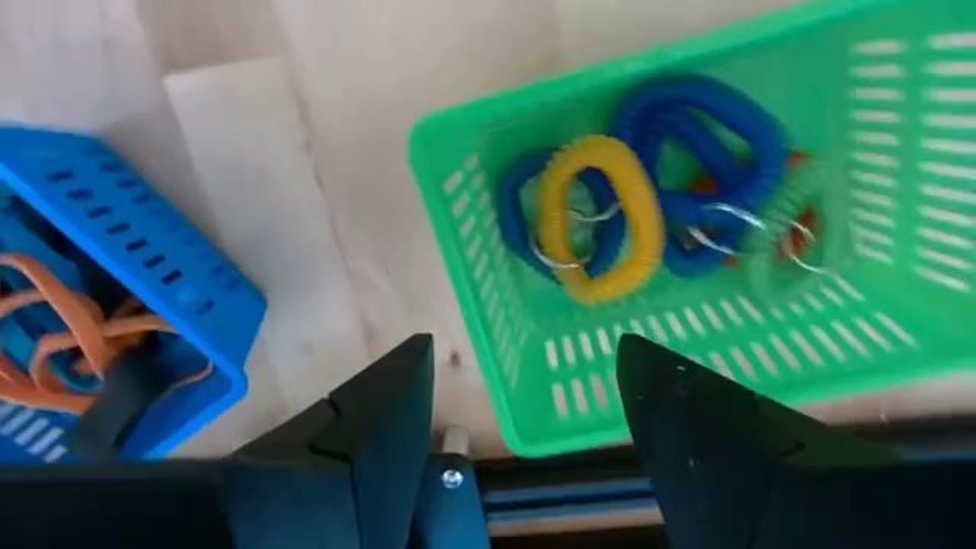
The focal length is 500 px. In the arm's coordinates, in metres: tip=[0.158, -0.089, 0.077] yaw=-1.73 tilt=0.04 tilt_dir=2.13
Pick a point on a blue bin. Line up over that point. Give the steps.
Blue bin: pixel (66, 174)
Going straight down, the gripper lands at: (520, 237)
Offset right in the image: about -0.147 m
Offset up in the image: about 0.029 m
Image right, in the arm's axes = (cos(yaw), sin(yaw)) = (cos(-1.73), sin(-1.73)) = (-0.159, -0.987)
Image up, in the arm's axes = (-sin(yaw), cos(yaw)) = (0.987, -0.159)
Move = offset right * image right + offset up * image up = -0.147 * (-0.159, -0.987) + 0.029 * (0.987, -0.159) = (0.052, 0.140) m
New position = tip + move = (0.158, -0.089) + (0.052, 0.140) = (0.210, 0.051) m
Length of the move = sqrt(0.052^2 + 0.140^2) = 0.149 m
Lined up to begin with (within 0.02 m)? 0.149 >= 0.02, so no
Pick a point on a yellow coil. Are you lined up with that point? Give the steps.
Yellow coil: pixel (601, 153)
Going straight down, the gripper lands at: (520, 237)
Offset right in the image: about 0.024 m
Offset up in the image: about 0.034 m
Image right, in the arm's axes = (cos(yaw), sin(yaw)) = (cos(-1.73), sin(-1.73)) = (-0.159, -0.987)
Image up, in the arm's axes = (-sin(yaw), cos(yaw)) = (0.987, -0.159)
Move = offset right * image right + offset up * image up = 0.024 * (-0.159, -0.987) + 0.034 * (0.987, -0.159) = (0.030, -0.029) m
New position = tip + move = (0.158, -0.089) + (0.030, -0.029) = (0.188, -0.118) m
Length of the move = sqrt(0.030^2 + (-0.029)^2) = 0.042 m
Lined up (within 0.02 m)? 0.042 >= 0.02, so no
